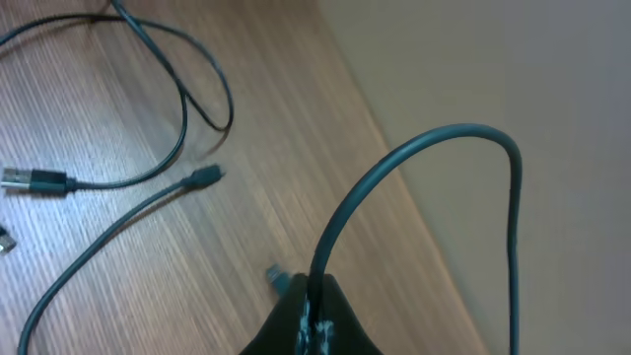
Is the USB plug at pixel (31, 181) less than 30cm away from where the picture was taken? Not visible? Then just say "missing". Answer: Yep.
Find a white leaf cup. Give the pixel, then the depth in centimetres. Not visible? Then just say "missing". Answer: missing
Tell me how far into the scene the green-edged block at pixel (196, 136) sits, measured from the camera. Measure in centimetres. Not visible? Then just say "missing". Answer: missing
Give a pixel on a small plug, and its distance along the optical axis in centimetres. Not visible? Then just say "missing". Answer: (206, 177), 26.0cm
